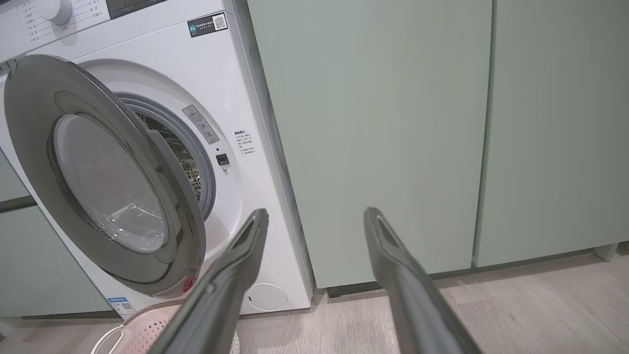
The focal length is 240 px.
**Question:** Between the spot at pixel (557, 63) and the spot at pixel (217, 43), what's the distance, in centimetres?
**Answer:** Approx. 63.9 centimetres.

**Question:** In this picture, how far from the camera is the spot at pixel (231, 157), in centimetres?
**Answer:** Approx. 52.5 centimetres.

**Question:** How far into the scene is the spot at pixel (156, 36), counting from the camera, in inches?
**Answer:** Approx. 16.5 inches.

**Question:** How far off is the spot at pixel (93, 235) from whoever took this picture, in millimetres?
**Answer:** Approx. 575 millimetres.

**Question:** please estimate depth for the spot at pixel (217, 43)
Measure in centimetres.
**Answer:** Approx. 42.0 centimetres.

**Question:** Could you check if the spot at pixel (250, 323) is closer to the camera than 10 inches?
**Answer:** No.

